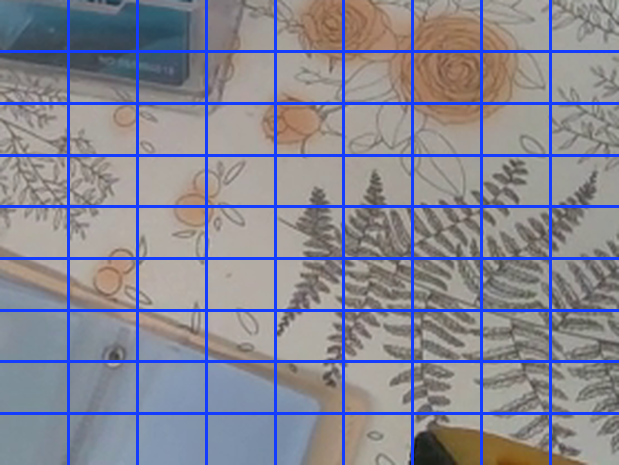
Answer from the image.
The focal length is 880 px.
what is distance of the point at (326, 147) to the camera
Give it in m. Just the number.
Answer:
0.295
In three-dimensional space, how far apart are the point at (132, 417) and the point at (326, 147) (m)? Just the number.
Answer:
0.107
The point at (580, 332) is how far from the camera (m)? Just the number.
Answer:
0.276
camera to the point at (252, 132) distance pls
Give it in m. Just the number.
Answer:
0.298
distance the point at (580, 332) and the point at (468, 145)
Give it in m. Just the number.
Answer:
0.066
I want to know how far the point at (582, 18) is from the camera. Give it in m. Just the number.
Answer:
0.301
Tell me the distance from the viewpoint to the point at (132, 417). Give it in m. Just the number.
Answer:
0.268
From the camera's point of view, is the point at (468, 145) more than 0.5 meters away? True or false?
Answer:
false
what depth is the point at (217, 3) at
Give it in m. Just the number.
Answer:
0.285
